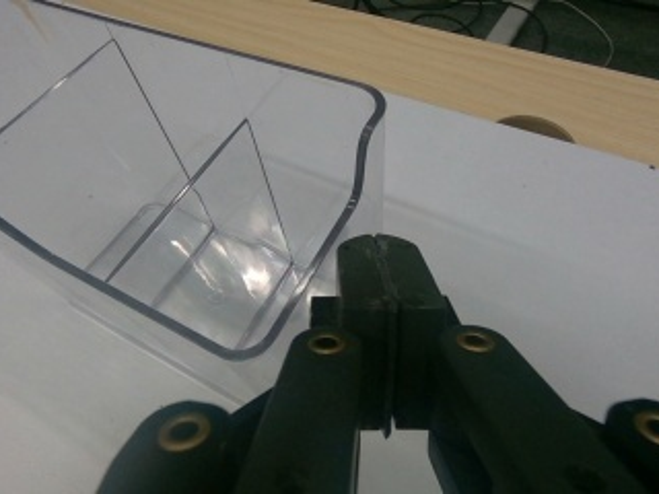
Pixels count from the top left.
Can you tell me whether the spot at pixel column 476, row 33 or the spot at pixel column 406, row 77 is closer to the camera? The spot at pixel column 406, row 77.
The spot at pixel column 75, row 336 — depth? 7.2 inches.
The spot at pixel column 425, row 400: more than 1.5 inches from the lens or not? True or false? True.
How far off is the spot at pixel column 258, row 262 from whoever took this picture? 7.6 inches.
The spot at pixel column 132, row 390 and the spot at pixel column 419, row 93: which one is nearer to the camera? The spot at pixel column 132, row 390.
how far is the spot at pixel column 132, row 390 from the spot at pixel column 258, row 262 in real life 2.7 inches.
The spot at pixel column 406, row 77 from the spot at pixel column 476, row 33, distance? 47.7 inches.
